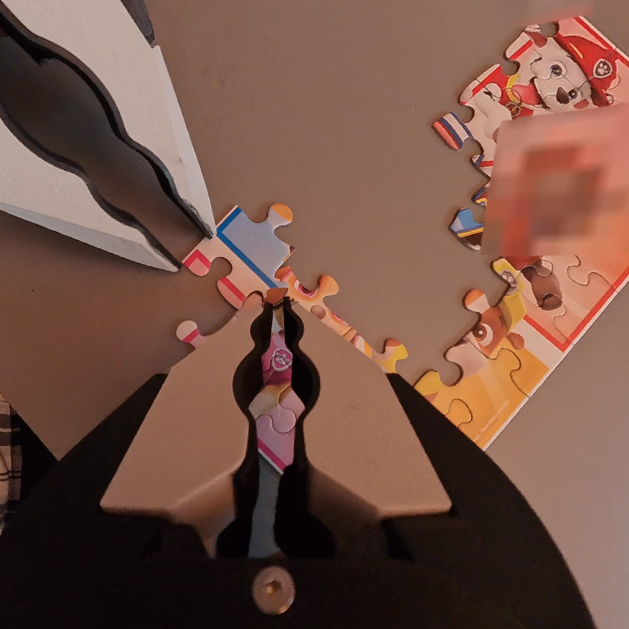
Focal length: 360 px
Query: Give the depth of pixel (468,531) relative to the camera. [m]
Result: 0.061 m
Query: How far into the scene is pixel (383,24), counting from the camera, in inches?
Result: 7.5 in
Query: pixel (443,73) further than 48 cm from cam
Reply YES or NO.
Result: NO
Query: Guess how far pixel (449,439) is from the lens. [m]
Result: 0.078 m
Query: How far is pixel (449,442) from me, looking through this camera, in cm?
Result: 7.8 cm
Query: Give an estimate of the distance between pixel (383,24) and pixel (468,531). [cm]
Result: 21.9 cm
